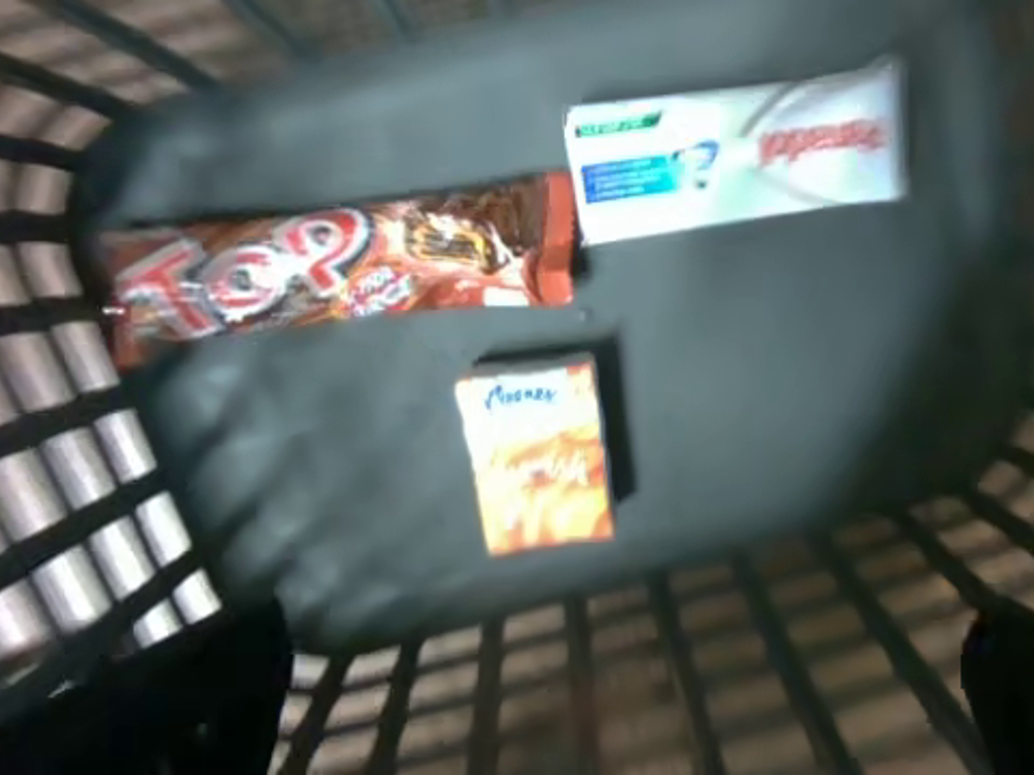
(1) Camera-to-brown snack pack @ (337, 263) range (cm)? Number only.
Solution: 25.9
(2) The white toothpaste box @ (742, 158) or the small orange box @ (546, 457) bigger?
Solution: white toothpaste box
(3) The white toothpaste box @ (742, 158) — how wide is it in reality (cm)? Number only.
Solution: 4.7
(4) Tell me the width of the small orange box @ (546, 457) in the real world. I need it in cm. Number only.
Solution: 5.1
(5) How much distance lies between the small orange box @ (546, 457) and the brown snack pack @ (337, 263), point to point (cm)? Number only.
Solution: 10.6
(6) Tell me how far into the scene the white toothpaste box @ (742, 158) sits, measured from the camera. I need it in cm. Number only.
Solution: 25.1
